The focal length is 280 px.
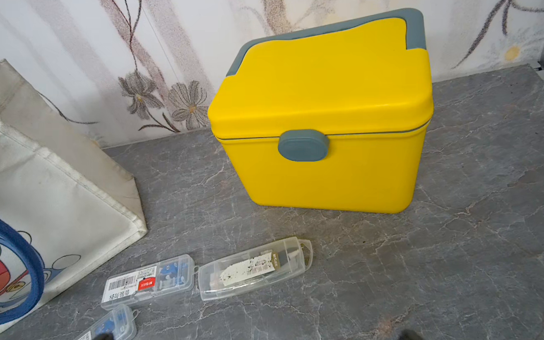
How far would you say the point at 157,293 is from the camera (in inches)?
13.00

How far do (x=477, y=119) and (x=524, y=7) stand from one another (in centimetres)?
14.9

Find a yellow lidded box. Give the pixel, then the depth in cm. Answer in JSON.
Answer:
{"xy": [321, 122], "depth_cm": 25.3}

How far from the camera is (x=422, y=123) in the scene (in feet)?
0.786

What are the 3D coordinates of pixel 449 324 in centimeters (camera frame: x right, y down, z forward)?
(15.5, 12.8, 25.0)

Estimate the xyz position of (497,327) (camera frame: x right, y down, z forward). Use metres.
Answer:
(0.188, 0.124, 0.241)

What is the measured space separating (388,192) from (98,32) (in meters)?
0.520

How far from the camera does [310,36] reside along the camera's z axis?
1.094ft

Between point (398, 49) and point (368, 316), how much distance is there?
23.4cm

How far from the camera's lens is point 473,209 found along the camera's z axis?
1.031 ft

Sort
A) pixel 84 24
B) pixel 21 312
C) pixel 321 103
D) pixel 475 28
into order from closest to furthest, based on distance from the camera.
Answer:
1. pixel 321 103
2. pixel 21 312
3. pixel 475 28
4. pixel 84 24

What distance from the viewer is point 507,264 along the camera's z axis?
0.890 feet

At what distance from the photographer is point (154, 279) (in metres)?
0.339

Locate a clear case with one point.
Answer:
(256, 271)

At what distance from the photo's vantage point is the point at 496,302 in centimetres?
25.3

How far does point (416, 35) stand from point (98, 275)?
18.94 inches

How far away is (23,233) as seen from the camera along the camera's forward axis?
297mm

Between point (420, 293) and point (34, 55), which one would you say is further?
point (34, 55)

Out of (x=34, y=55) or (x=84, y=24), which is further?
(x=34, y=55)
